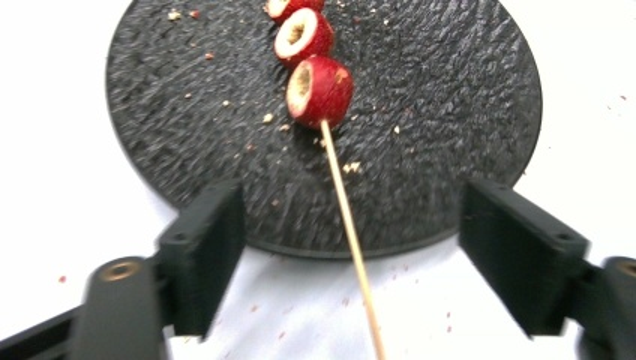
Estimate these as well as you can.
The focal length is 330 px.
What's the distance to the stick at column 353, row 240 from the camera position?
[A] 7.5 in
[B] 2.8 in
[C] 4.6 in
[C] 4.6 in
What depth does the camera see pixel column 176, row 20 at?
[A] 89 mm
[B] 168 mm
[B] 168 mm
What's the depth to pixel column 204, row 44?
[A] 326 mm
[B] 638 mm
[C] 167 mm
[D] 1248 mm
[C] 167 mm
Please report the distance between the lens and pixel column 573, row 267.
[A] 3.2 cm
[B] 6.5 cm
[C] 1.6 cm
[B] 6.5 cm
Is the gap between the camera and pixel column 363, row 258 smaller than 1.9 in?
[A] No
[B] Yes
[A] No
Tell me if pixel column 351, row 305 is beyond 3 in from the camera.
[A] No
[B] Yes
[B] Yes
